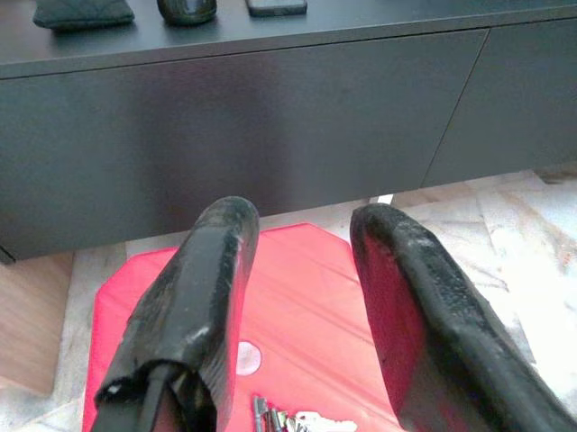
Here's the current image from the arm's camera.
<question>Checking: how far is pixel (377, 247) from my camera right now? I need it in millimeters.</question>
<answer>77 mm</answer>
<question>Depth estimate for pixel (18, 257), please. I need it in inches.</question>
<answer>24.7 in</answer>
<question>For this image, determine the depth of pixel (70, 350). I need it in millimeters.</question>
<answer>764 mm</answer>
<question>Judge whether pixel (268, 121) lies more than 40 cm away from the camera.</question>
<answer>yep</answer>
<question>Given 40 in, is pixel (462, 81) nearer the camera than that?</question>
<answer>yep</answer>
